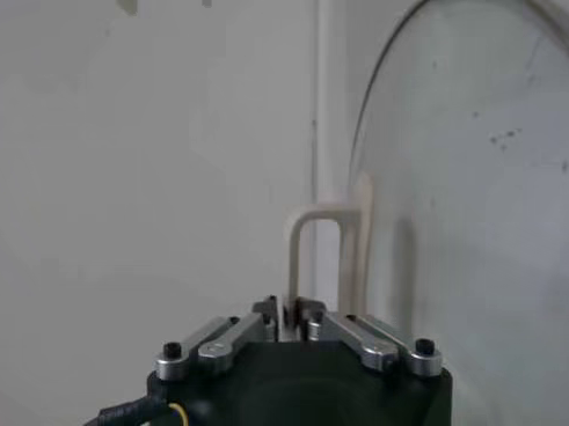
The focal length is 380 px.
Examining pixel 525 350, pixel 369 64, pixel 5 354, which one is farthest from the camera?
pixel 5 354

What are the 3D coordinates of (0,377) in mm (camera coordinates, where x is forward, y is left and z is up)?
(620, 486, -282)

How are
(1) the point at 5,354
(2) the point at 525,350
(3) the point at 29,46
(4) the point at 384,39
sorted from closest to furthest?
(2) the point at 525,350
(4) the point at 384,39
(3) the point at 29,46
(1) the point at 5,354

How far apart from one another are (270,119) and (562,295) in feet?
1.693

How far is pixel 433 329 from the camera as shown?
194 millimetres

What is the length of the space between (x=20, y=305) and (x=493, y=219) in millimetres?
710

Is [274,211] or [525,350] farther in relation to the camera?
[274,211]

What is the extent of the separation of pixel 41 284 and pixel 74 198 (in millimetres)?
156

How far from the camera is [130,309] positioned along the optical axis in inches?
24.23

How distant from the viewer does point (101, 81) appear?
22.53 inches

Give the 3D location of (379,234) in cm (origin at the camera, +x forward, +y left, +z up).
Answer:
(27.6, -6.8, -1.5)

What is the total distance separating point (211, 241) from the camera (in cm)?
60.8

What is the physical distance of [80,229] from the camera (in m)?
0.597

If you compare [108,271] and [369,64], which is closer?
[369,64]

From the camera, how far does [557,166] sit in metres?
0.116

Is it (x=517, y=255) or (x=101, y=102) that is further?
(x=101, y=102)

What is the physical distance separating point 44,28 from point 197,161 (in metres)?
0.301

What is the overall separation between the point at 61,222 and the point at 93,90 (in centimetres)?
21.5

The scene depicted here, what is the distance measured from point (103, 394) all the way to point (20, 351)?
6.22 inches

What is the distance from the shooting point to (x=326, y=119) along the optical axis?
50.0 cm

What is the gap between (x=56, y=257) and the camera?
600mm

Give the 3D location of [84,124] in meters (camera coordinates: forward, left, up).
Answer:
(0.578, 0.313, 0.138)

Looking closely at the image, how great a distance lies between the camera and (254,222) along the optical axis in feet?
1.994
